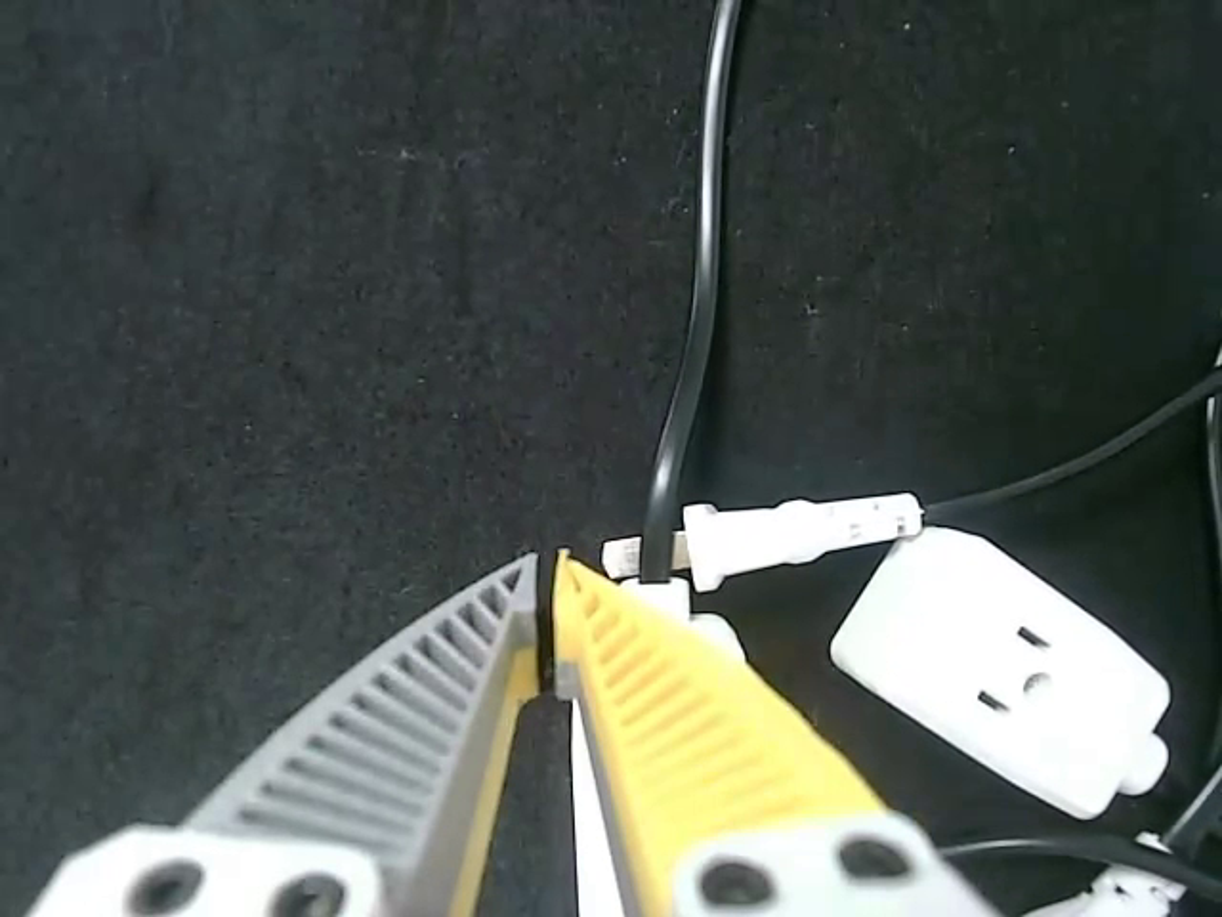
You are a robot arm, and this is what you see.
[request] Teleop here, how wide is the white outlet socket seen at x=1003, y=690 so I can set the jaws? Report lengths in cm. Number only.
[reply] 2.9
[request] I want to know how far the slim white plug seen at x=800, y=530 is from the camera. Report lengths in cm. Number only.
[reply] 14.2
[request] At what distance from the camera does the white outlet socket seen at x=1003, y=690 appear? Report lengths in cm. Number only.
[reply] 13.5
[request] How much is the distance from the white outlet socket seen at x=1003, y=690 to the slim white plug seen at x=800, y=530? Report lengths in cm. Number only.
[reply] 3.9
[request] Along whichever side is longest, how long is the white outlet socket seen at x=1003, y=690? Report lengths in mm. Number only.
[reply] 57
